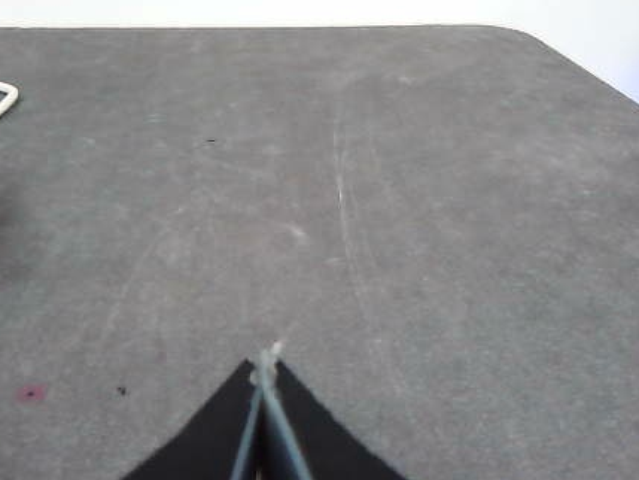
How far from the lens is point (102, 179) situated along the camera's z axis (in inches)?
16.82

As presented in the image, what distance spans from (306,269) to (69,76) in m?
0.339

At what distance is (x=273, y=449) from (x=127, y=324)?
221 mm

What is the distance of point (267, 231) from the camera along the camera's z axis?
39.1cm

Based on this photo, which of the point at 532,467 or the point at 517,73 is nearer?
the point at 532,467

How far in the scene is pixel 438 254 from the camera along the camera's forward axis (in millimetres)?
385

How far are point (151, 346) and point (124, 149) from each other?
208 millimetres

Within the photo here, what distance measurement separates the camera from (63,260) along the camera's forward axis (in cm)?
35.0

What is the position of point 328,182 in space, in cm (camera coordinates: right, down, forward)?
(0.6, -3.8, 44.6)

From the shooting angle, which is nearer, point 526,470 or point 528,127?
point 526,470

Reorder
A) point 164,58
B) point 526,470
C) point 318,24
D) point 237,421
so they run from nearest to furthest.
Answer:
point 237,421, point 526,470, point 164,58, point 318,24

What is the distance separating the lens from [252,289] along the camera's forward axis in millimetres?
343

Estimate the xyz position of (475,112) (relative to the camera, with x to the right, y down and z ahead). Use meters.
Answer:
(0.128, -0.105, 0.566)

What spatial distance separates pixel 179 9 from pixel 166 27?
2.5cm

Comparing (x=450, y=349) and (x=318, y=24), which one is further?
(x=318, y=24)

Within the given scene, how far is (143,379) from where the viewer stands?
284 millimetres

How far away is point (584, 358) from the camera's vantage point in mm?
321

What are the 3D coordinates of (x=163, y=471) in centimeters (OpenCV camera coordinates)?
(-2.0, 2.9, 8.4)

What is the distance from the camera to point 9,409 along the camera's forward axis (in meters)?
0.264

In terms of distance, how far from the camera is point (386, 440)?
269mm

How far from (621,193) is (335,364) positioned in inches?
10.49

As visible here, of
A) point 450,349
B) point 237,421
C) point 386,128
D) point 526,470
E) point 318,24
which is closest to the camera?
point 237,421

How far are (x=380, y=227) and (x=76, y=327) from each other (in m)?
0.184
